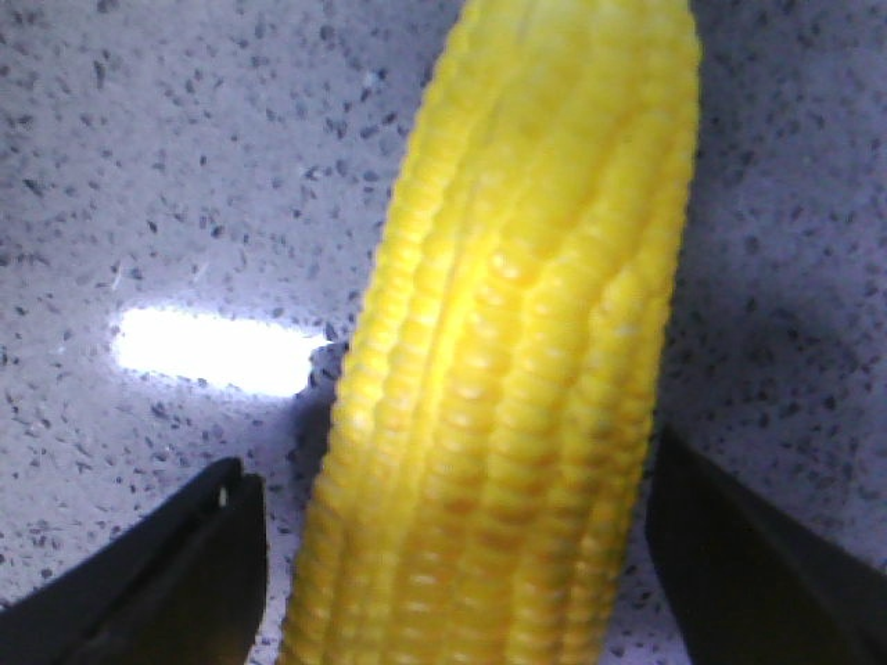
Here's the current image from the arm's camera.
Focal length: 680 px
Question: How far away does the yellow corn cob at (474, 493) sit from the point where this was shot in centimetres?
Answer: 9.2cm.

